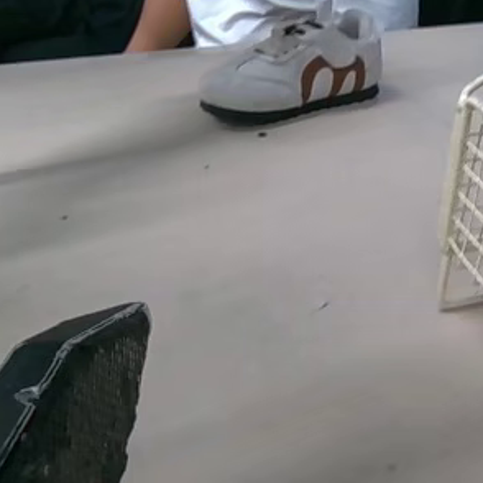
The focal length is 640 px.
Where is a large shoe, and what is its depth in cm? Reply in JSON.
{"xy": [316, 66], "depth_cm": 49.2}
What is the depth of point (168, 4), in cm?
101.1
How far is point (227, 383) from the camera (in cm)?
27.0
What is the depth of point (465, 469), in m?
0.24
